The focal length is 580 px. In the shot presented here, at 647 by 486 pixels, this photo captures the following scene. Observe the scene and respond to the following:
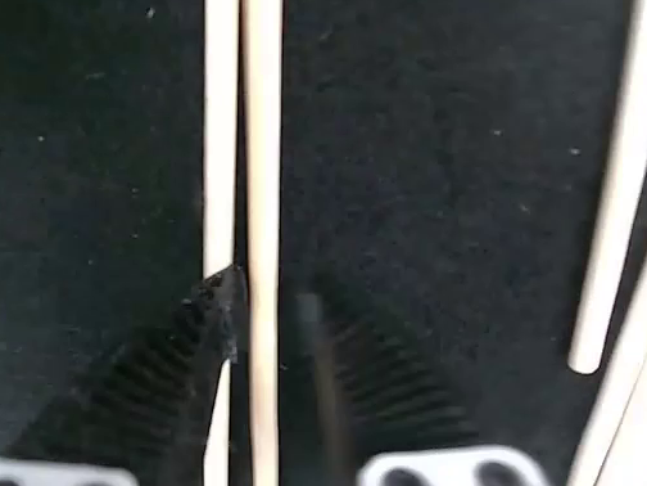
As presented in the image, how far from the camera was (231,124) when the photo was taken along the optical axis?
0.367 feet

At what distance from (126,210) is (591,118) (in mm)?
95

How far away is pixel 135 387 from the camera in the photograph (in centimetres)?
9.5

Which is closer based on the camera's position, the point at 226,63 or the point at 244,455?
the point at 226,63

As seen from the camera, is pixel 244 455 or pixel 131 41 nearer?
pixel 131 41

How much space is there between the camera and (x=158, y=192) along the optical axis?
0.12 metres

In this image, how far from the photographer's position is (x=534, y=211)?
0.12m

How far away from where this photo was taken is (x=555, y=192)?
120mm

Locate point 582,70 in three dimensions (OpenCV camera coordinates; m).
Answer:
(0.049, -0.033, 0.110)

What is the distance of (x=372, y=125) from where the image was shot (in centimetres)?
11.3

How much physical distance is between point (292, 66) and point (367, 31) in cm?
1.5

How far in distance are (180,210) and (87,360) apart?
0.05 metres

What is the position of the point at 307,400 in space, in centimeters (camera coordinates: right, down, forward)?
(-0.4, 3.8, 14.0)

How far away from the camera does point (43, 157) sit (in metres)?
0.11

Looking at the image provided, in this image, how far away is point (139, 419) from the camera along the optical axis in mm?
90

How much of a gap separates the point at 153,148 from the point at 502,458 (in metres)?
0.08

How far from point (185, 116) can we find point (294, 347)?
57 millimetres

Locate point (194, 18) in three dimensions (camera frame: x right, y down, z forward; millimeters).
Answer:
(-23, -41, 103)

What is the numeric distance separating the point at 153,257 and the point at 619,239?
3.87 inches

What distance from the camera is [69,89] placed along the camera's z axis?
108 mm
